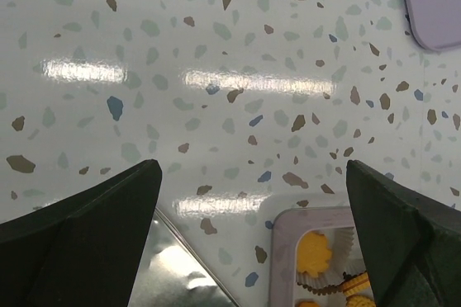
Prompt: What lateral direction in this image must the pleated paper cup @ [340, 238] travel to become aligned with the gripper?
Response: left

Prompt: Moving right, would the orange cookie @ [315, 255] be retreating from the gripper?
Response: yep

